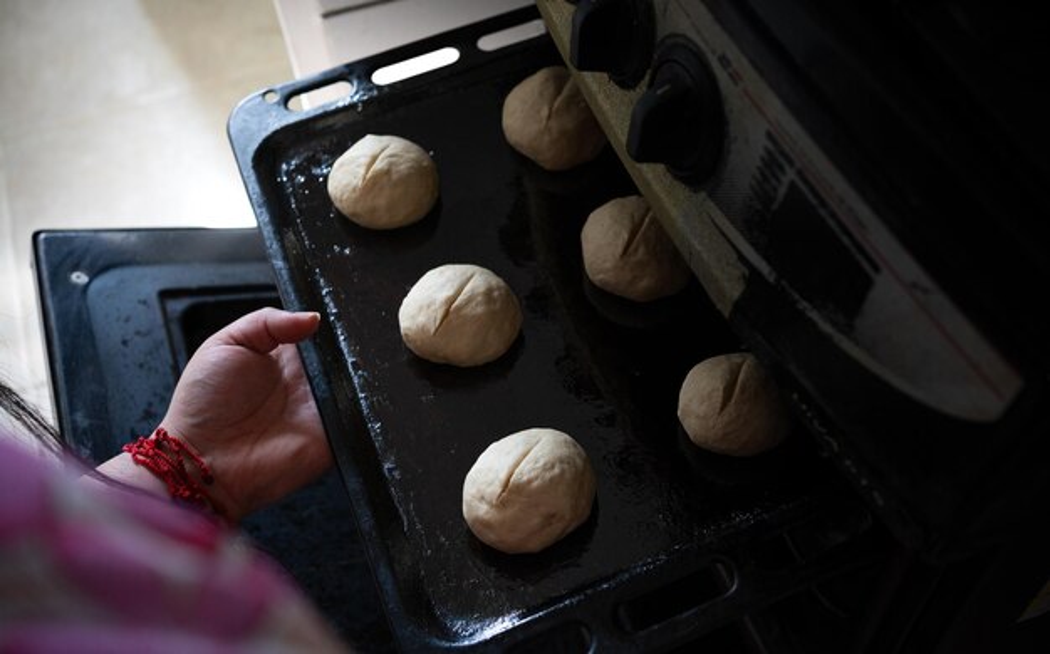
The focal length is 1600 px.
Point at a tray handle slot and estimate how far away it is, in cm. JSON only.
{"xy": [512, 36], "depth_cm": 106.5}
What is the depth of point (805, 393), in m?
0.679
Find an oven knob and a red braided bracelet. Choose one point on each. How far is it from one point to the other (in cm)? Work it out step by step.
Oven knob: pixel (678, 114), depth ≈ 68.4 cm
Red braided bracelet: pixel (175, 468), depth ≈ 88.8 cm
Offset in the image plane ≈ 30.9 cm
Depth offset = 88.8 - 68.4 = 20.4 cm
Distance = √(offset in the image plane² + depth offset²) = √(30.9² + 20.4²) = 37.0 cm
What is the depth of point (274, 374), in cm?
92.7
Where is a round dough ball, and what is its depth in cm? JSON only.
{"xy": [529, 490], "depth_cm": 79.3}
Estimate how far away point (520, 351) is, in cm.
87.5
